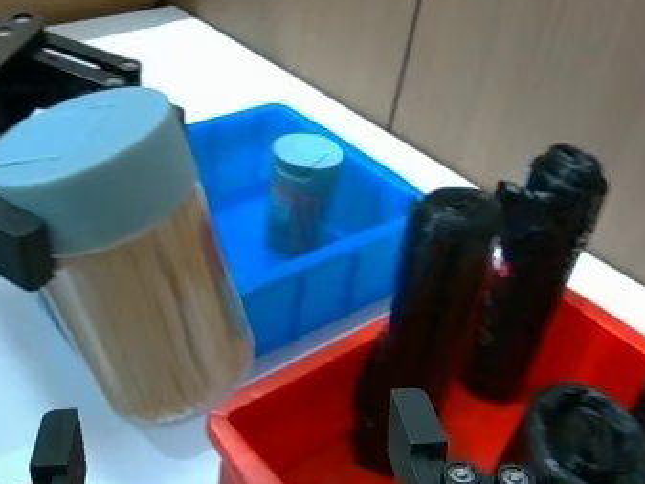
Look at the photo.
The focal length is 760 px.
Depth difference? the spot at <544, 125> vs. the spot at <295, 167>. In centimeters, please.
Around 11.8 cm
For this image, is the spot at <163, 62> less than 100 cm away from the camera? Answer yes or no.
Yes
need distance the spot at <628, 347> to the spot at <544, 125>
In centimeters, please.
Around 24.3 cm
What's the distance to the spot at <431, 146> from the camera position (centimeters)?
Around 72.3 cm
I want the one farther from the camera, the spot at <318, 157> or the spot at <628, 347>.
The spot at <318, 157>
Looking at this photo, what's the depth of the spot at <230, 8> (centimeters)?
Around 86.5 cm
